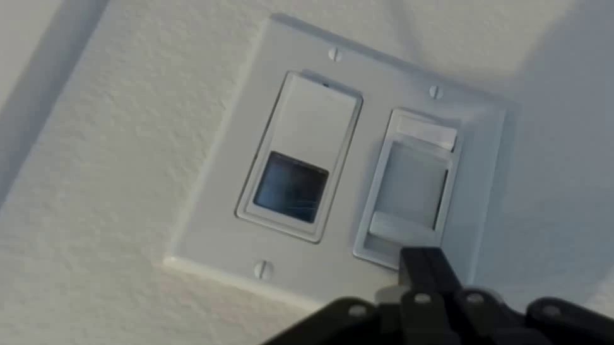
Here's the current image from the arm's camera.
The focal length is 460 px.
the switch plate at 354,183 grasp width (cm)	11
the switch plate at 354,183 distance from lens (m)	0.18
